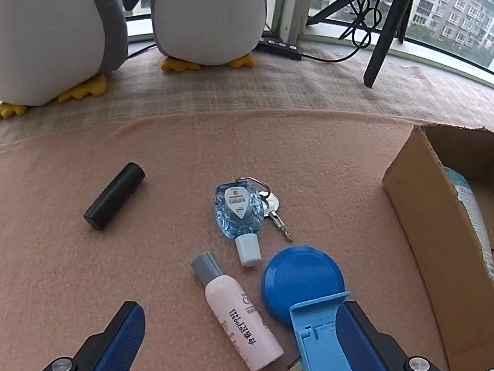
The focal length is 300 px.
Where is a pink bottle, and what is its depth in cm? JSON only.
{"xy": [258, 347], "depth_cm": 13.7}
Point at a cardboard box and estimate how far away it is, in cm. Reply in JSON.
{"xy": [466, 284], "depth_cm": 13.5}
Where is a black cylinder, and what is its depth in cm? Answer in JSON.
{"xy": [130, 178], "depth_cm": 18.8}
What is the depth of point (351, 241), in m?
0.19
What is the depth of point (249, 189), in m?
0.19
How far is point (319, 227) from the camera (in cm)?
19.6
